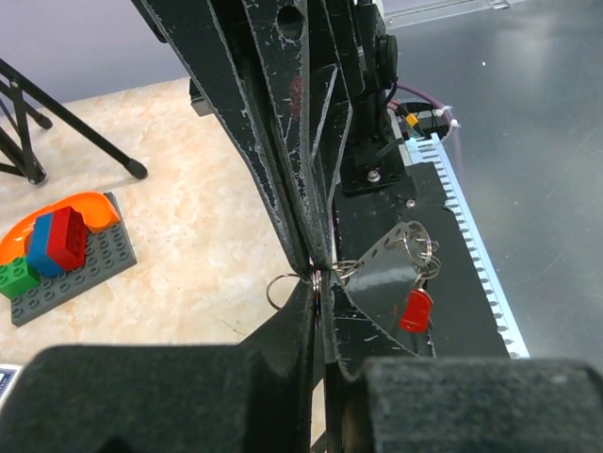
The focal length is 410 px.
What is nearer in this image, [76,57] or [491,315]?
[491,315]

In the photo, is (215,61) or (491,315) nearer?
(215,61)

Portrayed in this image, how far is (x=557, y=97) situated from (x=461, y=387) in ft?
1.773

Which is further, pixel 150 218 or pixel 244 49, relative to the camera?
pixel 150 218

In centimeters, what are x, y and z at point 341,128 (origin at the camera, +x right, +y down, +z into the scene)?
(1.7, -4.0, 16.8)

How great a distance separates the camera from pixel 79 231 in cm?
44.8

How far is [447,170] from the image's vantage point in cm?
42.4

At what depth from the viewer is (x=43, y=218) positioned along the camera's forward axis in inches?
17.51

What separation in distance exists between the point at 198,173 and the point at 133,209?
88 mm

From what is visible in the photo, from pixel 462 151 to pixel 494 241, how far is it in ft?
0.410

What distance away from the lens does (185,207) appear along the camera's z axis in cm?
47.9

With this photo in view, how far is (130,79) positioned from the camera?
73.8cm

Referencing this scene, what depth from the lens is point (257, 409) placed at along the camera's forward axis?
33mm

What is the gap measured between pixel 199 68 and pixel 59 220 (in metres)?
0.389

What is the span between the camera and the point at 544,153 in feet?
1.345

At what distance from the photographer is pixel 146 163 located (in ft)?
1.811

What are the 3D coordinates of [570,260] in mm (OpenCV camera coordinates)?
(226, 28, 329)
